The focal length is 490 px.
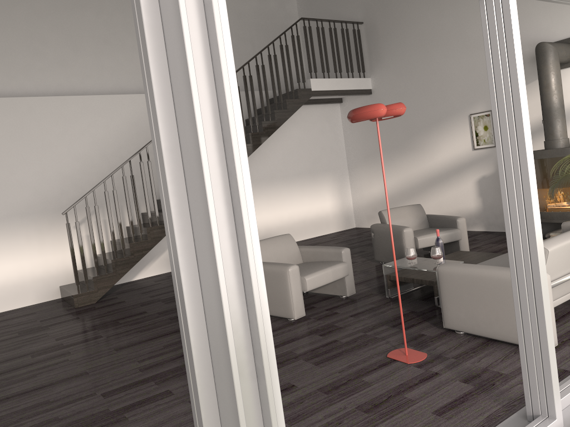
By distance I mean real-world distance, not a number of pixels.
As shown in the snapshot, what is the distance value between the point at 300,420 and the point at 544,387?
4.26 feet

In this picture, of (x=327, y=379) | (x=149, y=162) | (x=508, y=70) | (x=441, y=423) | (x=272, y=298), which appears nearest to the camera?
(x=508, y=70)

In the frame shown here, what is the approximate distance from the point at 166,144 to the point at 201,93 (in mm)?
174

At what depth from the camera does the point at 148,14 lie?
1.38m

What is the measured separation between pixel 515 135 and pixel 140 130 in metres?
6.77

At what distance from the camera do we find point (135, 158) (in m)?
8.05

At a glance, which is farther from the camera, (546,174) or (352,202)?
(352,202)

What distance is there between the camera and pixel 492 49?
7.74 feet

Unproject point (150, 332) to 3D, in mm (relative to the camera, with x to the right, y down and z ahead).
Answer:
(-1362, 1392, 4977)

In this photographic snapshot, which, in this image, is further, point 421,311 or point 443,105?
point 443,105

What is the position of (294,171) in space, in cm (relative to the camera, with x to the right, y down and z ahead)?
(18, -46, 981)

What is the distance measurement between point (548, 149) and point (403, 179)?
10.6 ft

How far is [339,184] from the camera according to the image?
10.5 meters

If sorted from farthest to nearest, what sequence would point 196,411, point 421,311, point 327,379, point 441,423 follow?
point 421,311
point 327,379
point 441,423
point 196,411

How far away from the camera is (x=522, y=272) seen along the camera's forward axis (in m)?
2.39

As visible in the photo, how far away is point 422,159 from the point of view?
8928mm

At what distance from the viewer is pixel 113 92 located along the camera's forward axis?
8.87 metres

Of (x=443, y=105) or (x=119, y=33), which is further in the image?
(x=119, y=33)

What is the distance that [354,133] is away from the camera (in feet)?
33.7

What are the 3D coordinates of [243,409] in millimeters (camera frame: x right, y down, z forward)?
(-114, 594, 1360)

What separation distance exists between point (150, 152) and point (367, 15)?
491cm

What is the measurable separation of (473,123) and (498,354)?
536cm

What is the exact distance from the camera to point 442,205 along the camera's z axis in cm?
871
